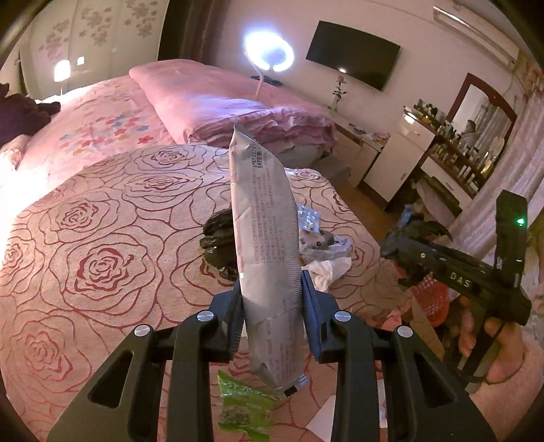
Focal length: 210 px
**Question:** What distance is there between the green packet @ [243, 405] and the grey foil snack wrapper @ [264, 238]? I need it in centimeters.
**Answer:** 13.3 cm

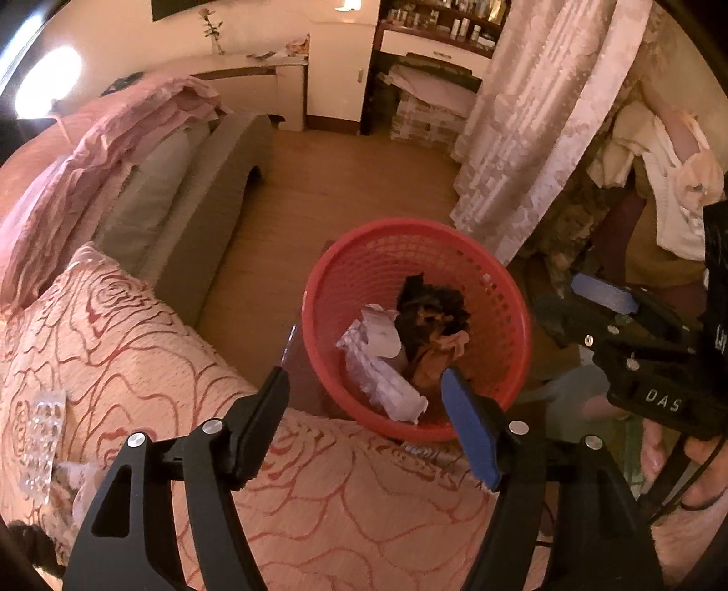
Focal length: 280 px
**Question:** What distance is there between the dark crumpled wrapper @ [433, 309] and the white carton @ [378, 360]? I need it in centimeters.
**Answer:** 7.7 cm

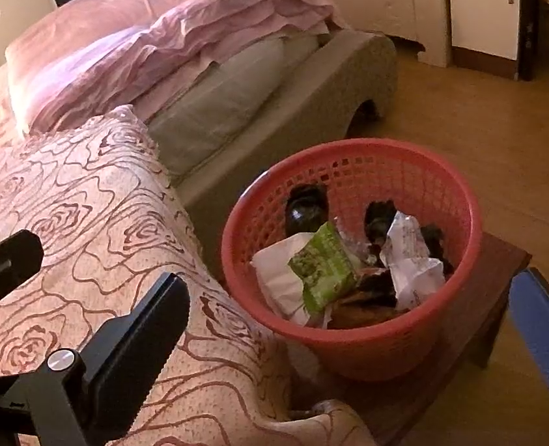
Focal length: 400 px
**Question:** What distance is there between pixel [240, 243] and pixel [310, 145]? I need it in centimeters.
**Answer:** 75.6 cm

